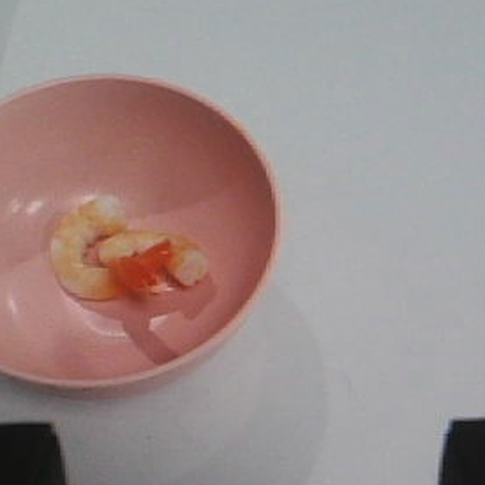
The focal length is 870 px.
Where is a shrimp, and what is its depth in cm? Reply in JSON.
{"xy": [99, 219], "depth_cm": 35.7}
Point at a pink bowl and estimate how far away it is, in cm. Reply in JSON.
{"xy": [138, 140], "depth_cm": 35.8}
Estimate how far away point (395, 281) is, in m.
0.369
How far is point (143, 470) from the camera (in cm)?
32.6
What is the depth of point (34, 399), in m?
0.340
